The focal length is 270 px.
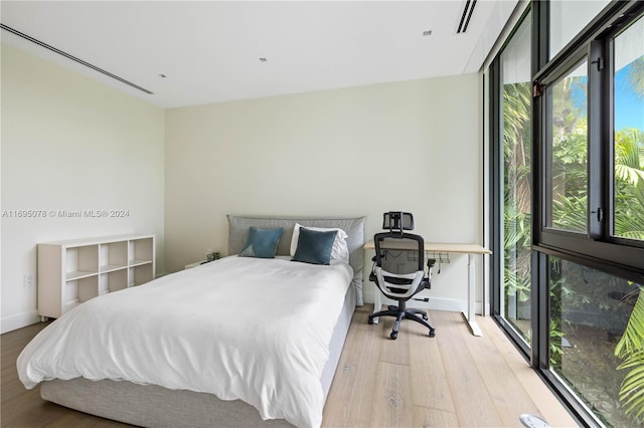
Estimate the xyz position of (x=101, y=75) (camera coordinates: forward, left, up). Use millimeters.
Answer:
(3115, 2554, 1600)

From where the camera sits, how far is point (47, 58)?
277 centimetres

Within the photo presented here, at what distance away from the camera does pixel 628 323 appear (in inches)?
49.2

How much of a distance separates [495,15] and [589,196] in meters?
1.67

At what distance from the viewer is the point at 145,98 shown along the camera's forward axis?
12.4 ft

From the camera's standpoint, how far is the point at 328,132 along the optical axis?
136 inches

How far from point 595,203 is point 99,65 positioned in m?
4.33

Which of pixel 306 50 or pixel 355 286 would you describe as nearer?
pixel 306 50

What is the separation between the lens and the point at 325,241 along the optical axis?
2885mm

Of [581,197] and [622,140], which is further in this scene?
[581,197]

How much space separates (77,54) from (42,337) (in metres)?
2.66

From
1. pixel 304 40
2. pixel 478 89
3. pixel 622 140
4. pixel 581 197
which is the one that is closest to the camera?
pixel 622 140

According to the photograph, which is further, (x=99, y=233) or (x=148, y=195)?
(x=148, y=195)

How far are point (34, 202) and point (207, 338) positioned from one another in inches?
110

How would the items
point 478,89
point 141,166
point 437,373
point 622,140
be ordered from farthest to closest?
point 141,166
point 478,89
point 437,373
point 622,140

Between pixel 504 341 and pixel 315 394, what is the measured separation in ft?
6.72

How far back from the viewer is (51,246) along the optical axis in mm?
2695

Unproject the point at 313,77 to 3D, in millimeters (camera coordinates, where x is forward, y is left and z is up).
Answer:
(3137, 100, 1588)

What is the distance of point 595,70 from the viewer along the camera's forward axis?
135 centimetres

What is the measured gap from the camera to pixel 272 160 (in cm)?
368

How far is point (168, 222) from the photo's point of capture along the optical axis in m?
4.17

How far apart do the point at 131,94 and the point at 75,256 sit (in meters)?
2.20

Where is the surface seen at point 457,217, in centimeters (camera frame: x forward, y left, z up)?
(311, -156, -4)
